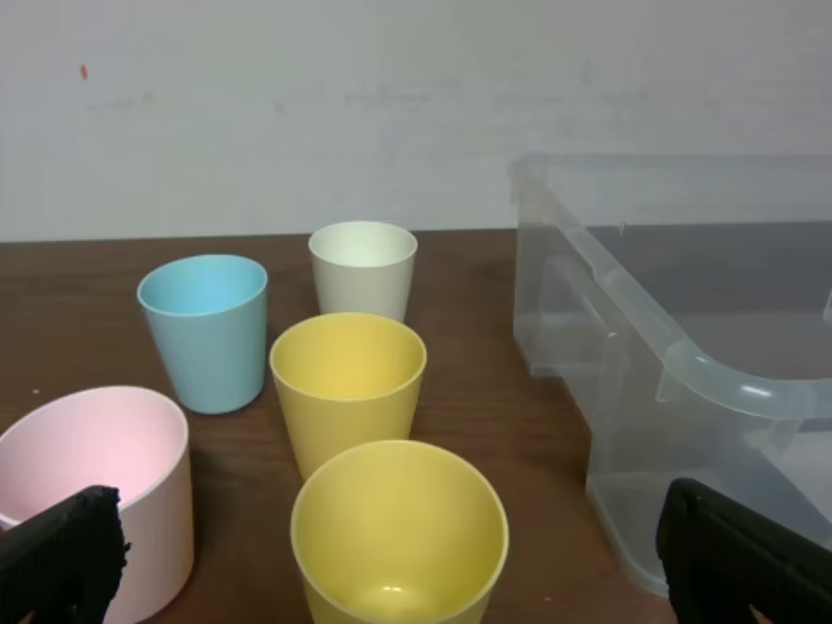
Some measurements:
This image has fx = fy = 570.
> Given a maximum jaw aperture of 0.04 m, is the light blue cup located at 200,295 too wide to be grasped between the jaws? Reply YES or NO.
YES
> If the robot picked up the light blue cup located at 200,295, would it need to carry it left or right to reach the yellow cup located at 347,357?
right
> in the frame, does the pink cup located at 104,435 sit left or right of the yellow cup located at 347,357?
left
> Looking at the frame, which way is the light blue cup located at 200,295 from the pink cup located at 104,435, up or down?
up
